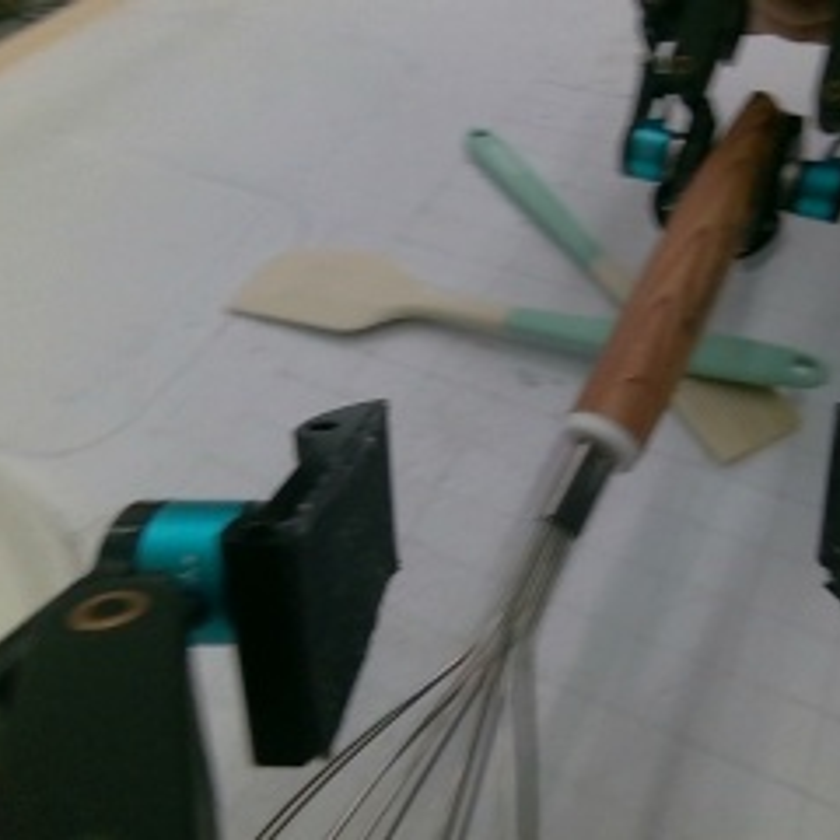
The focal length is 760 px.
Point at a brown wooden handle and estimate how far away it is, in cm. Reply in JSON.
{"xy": [666, 309], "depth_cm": 17.6}
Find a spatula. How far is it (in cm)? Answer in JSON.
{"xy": [327, 288], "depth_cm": 27.8}
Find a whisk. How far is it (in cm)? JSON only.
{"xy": [435, 771], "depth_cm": 17.8}
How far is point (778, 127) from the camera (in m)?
0.211
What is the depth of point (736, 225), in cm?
19.6
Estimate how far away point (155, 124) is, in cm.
35.9
